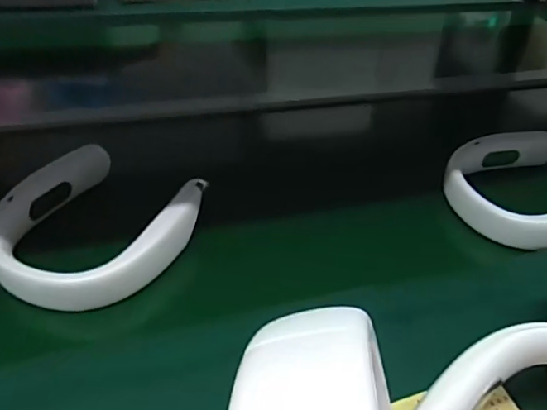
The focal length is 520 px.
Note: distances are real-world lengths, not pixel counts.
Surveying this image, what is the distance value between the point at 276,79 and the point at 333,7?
30.5cm

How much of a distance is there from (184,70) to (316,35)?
0.539 m

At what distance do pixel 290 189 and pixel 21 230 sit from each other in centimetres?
162.1

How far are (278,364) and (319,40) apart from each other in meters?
1.674

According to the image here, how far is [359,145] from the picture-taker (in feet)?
7.011

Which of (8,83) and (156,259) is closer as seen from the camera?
(156,259)

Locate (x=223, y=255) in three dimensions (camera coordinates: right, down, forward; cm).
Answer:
(-5.4, 5.4, 57.8)

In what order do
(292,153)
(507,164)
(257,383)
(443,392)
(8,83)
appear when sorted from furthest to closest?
(292,153) → (8,83) → (507,164) → (443,392) → (257,383)

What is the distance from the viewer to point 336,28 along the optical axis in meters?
1.695

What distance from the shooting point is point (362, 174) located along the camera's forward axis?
2175 millimetres

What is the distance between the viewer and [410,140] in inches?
83.72

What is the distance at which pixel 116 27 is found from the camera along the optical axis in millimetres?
1360

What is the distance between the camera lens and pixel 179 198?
56.9 cm

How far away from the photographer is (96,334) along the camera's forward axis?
510 mm

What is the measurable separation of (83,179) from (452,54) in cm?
212.3

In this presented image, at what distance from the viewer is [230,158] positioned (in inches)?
71.56

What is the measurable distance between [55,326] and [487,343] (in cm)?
37.6

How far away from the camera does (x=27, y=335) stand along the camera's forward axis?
1.611 ft

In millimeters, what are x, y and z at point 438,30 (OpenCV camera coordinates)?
(546, -577, 1664)

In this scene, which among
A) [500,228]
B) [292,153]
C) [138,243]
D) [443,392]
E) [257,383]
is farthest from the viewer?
[292,153]

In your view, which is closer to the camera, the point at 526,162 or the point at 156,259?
the point at 156,259

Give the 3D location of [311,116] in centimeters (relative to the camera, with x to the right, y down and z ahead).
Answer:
(15.3, -35.3, 203.2)

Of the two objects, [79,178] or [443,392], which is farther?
[79,178]
